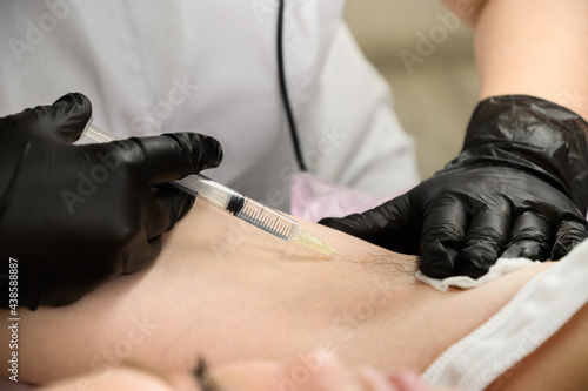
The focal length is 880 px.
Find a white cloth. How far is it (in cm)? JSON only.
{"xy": [483, 280], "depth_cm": 46.2}
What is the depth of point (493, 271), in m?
0.465
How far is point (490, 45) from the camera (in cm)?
65.3
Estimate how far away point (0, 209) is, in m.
0.424
